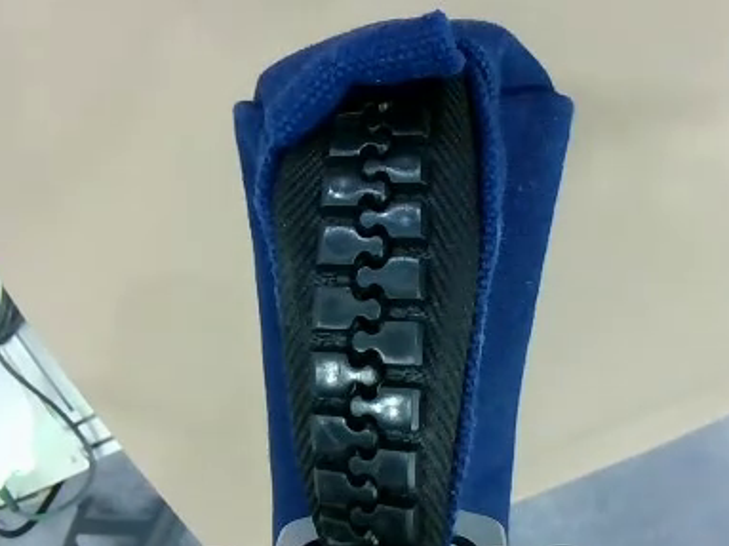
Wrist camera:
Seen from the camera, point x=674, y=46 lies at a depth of 34.0 centimeters.
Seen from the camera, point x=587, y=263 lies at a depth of 39.8 centimeters.
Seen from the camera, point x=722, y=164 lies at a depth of 36.2 centimeters.
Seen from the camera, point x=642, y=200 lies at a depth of 37.8 centimeters.
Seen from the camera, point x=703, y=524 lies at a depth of 154.8 centimeters.
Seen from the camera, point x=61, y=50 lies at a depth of 38.6 centimeters.
